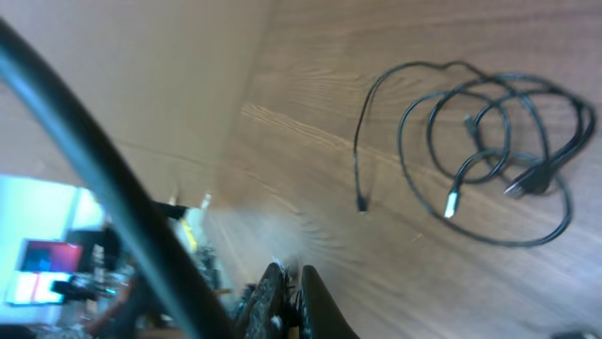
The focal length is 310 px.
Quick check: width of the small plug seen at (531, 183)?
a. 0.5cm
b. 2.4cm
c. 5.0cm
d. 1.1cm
b
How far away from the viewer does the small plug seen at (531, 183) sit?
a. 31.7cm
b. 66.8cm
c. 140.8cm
a
